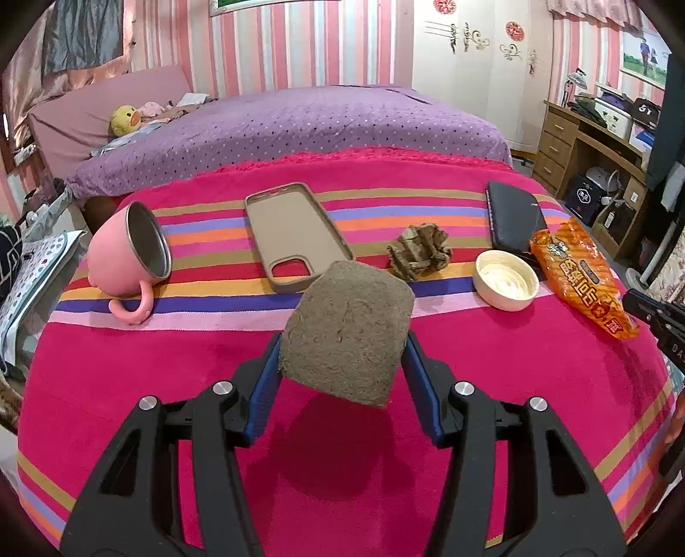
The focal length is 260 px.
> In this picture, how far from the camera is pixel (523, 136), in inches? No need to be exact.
79 in.
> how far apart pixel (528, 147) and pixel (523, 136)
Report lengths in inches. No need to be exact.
6 in.
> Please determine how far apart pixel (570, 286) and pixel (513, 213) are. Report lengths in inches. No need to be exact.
5 in.
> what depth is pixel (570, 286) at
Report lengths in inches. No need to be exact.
7 in.
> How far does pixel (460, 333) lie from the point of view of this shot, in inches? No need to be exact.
7 in.
